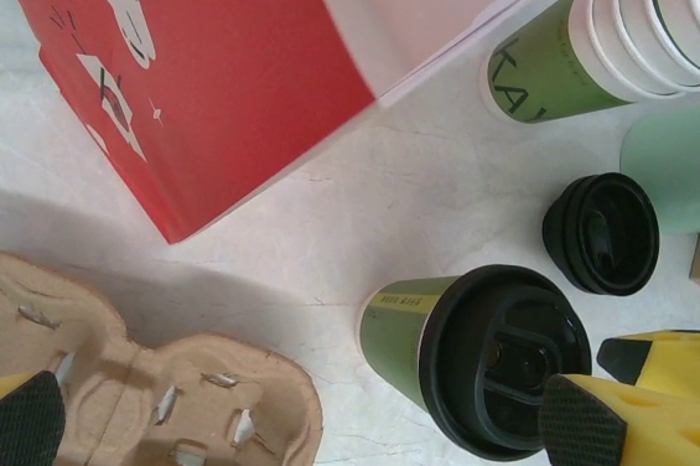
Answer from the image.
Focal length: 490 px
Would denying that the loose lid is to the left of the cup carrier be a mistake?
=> no
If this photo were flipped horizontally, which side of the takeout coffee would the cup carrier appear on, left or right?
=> right
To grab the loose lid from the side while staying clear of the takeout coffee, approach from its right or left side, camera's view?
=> right
